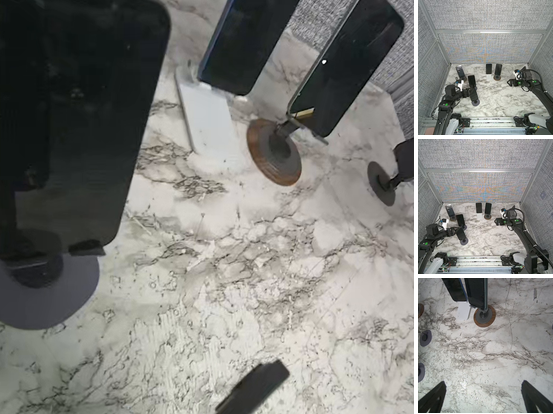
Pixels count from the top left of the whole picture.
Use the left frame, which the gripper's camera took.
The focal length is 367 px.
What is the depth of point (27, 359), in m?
0.248
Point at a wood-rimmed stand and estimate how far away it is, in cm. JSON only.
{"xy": [274, 156], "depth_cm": 48.4}
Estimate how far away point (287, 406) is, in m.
0.375
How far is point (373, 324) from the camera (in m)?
0.517
